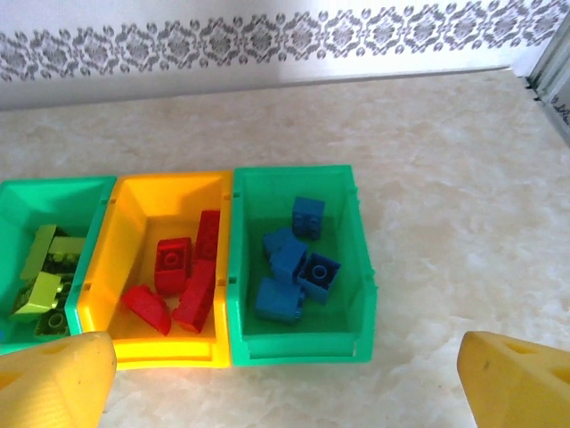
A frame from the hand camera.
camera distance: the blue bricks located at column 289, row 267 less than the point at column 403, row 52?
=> Yes
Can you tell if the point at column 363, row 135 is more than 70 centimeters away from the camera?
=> No
